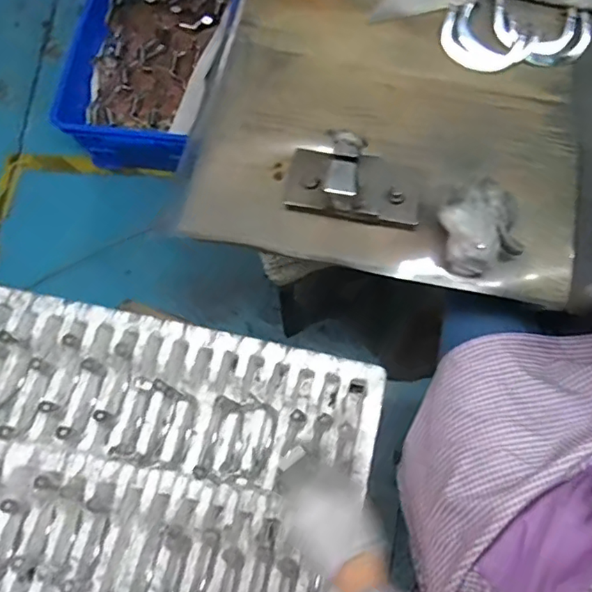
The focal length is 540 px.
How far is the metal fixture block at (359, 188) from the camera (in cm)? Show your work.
Opposite edges: (288, 165), (420, 190)
Real span ≈ 12.7 cm
Span in pixels = √((420 − 288)² + (190 − 165)²) = 134 px
Distance from the camera = focal length × real span / span in pixels = 540 × 12.7 / 134 = 51.2 cm
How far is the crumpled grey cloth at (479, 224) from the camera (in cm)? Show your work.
Opposite edges: (480, 181), (479, 277)
Real span ≈ 9.1 cm
Span in pixels = √((480 − 479)² + (277 − 181)²) = 96 px
Distance from the camera = focal length × real span / span in pixels = 540 × 9.1 / 96 = 51.2 cm
